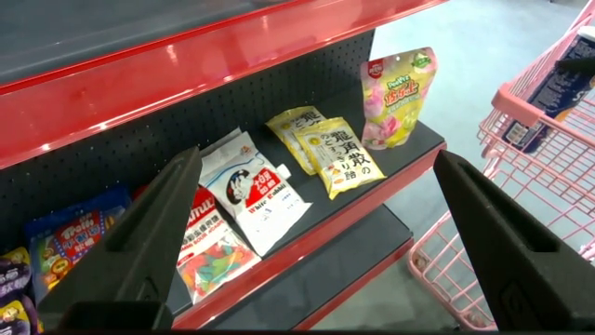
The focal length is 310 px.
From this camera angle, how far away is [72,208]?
21.99 inches

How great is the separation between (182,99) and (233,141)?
40.3 cm

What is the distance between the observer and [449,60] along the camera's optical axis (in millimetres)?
1838

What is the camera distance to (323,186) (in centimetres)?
62.7

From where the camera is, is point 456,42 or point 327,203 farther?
point 456,42

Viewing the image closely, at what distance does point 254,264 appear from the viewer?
52.7 cm

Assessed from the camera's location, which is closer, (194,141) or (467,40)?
(194,141)

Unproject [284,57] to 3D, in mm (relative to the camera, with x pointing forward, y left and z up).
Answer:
(240, 10, 92)

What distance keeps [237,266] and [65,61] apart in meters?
0.408

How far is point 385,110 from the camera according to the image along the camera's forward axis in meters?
0.624

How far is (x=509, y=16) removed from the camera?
220.5 centimetres

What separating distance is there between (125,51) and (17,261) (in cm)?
53.0

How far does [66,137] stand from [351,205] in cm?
49.9

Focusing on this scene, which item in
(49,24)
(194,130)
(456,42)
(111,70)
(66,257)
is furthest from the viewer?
(456,42)

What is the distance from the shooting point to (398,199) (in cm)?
119.9

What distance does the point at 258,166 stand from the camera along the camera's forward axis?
1.969 feet

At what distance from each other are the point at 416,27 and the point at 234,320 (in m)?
2.147

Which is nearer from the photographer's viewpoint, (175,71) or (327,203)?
(175,71)

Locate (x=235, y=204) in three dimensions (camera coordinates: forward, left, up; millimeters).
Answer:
(555, 112, -55)

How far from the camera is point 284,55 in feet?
0.786

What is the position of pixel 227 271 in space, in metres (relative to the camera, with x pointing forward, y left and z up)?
(0.510, 0.117, -0.162)

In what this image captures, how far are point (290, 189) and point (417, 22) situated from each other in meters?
2.082

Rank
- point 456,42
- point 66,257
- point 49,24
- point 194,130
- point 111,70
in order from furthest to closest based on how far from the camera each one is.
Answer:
point 456,42 → point 194,130 → point 66,257 → point 49,24 → point 111,70
